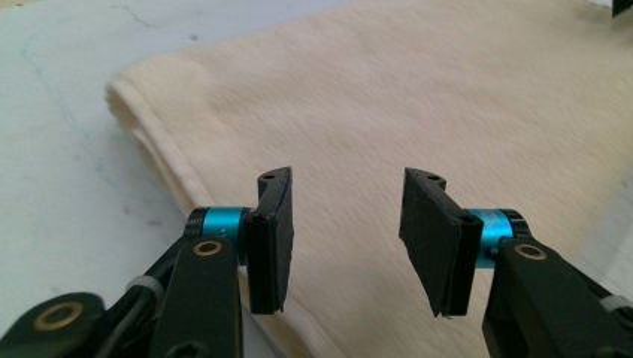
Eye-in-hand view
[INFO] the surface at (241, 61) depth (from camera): 185 millimeters
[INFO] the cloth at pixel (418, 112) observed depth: 191 millimeters
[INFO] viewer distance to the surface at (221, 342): 47 millimeters
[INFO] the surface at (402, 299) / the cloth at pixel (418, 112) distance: 109 millimeters
